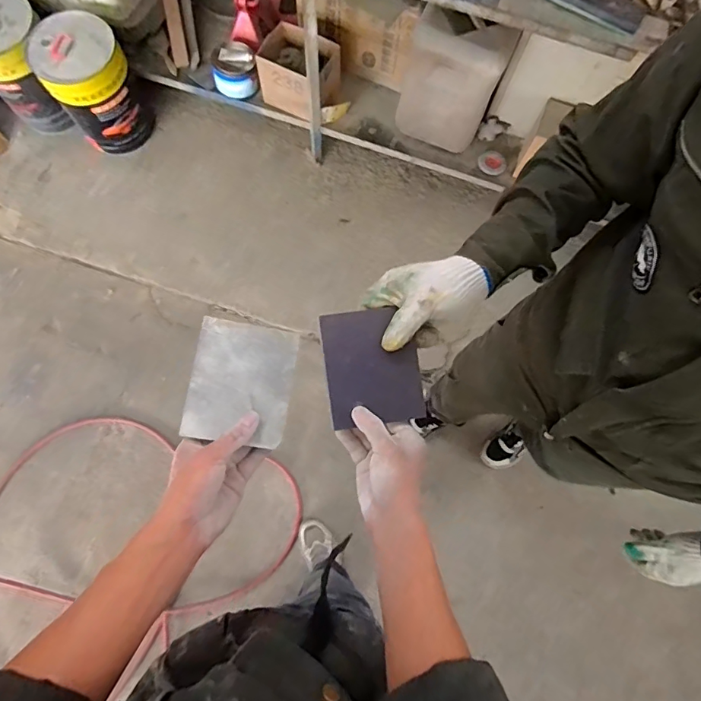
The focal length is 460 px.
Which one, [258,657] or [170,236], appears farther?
[170,236]

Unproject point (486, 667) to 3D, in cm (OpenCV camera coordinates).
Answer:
(11.4, 26.8, 39.1)

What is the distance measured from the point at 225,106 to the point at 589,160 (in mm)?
1639

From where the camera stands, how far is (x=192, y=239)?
5.555ft

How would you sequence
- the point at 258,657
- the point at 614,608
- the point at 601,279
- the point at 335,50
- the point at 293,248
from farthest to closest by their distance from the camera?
the point at 293,248 > the point at 335,50 > the point at 614,608 > the point at 601,279 > the point at 258,657

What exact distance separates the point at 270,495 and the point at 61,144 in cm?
150.6

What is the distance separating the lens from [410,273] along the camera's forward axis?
47.3cm

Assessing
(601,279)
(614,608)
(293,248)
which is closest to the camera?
(601,279)

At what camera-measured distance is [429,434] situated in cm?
142.6

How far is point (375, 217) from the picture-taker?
5.493 feet

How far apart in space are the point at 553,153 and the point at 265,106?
139.6cm

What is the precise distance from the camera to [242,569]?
1329 mm

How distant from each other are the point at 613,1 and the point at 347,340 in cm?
110.2

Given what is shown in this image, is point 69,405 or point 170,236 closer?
point 69,405

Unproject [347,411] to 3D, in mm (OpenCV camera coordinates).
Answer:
(-3, 63, 474)

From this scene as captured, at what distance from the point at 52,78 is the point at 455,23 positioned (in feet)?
3.957

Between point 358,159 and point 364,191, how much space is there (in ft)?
0.447

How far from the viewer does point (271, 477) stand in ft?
4.658

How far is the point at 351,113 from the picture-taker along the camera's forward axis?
1.594 metres

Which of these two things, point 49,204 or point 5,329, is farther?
point 49,204

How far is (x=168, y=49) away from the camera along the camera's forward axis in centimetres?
165.8

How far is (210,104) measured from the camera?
176.3 cm

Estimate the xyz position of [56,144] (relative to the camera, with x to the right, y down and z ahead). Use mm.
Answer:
(-1100, -770, 1736)
